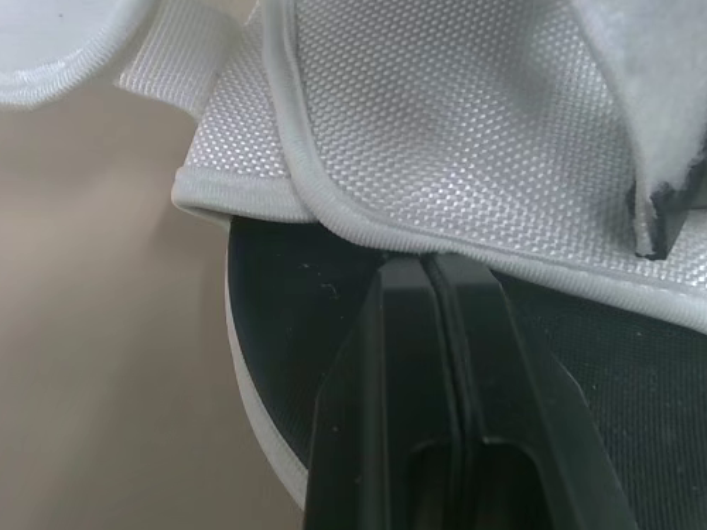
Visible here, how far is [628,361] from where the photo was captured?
0.090m

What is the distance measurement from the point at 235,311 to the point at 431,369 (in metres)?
0.050

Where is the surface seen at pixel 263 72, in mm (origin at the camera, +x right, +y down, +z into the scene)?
(-18, -39, 111)

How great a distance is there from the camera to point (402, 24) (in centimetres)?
10.4

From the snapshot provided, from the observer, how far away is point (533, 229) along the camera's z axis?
0.092 m

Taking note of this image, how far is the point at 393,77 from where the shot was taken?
0.102 meters

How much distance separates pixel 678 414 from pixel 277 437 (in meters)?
0.067

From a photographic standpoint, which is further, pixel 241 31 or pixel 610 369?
pixel 241 31

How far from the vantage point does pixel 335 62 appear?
0.105 m

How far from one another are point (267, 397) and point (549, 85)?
7.5cm

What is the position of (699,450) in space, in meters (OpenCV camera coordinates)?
(0.057, 0.030, 0.088)

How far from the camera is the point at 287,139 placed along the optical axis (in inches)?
4.04

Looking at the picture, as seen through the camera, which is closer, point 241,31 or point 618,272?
point 618,272

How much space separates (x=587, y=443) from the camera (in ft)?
0.186

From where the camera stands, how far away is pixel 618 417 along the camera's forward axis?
87mm

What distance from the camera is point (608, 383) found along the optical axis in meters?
0.089

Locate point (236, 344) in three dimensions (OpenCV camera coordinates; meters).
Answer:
(-0.021, 0.014, 0.101)

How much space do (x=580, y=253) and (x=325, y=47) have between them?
0.061m

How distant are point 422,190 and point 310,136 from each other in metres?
0.024

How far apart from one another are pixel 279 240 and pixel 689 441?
3.06 inches
